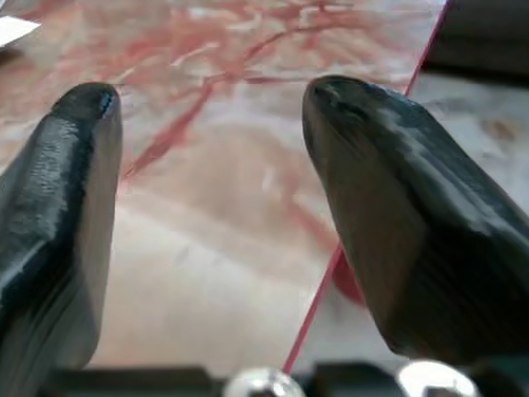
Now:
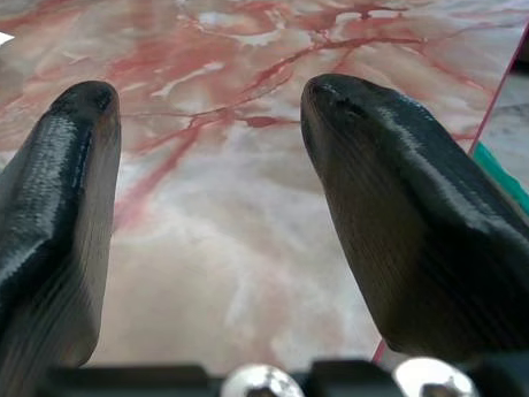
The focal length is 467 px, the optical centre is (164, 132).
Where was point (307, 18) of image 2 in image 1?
[277, 11]
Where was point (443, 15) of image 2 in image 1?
[381, 8]
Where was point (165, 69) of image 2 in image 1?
[172, 49]
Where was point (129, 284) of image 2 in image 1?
[190, 178]
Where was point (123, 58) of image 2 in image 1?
[134, 41]
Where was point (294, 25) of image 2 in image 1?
[268, 16]
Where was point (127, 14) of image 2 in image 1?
[127, 9]
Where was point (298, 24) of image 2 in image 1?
[271, 15]
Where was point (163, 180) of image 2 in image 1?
[195, 119]
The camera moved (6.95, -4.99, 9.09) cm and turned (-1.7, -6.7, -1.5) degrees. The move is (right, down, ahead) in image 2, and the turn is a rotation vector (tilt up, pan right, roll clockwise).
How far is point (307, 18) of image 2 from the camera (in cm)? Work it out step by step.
Same point in image 1: (277, 11)
Lens distortion: small
With the camera's turn undone = (277, 11) rotated by (1.7, 6.7, 1.5) degrees = (342, -5)
Disparity in x = 342 - 307 = 35 px
Pixels from centre = 342 - 164 = 178 px
Depth = (focal length * move right - pixels from centre * move ahead) / disparity = (467 * 6.95 - 178 * 9.09) / 35 = (3245.65 - 1618.02) / 35 = 1627.63 / 35 = 46.5 cm
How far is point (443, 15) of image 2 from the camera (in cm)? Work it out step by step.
Same point in image 1: (381, 8)
Lens distortion: small
With the camera's turn undone = (381, 8) rotated by (1.7, 6.7, 1.5) degrees = (458, -9)
Disparity in y = -9 - 15 = -24 px
Pixels from centre = -9 - 132 = -141 px
Depth = (focal length * move down - pixels from centre * move ahead) / disparity = (467 * (-4.99) - (-141) * 9.09) / (-24) = (-2330.33 - (-1281.69)) / (-24) = -1048.64 / (-24) = 43.7 cm
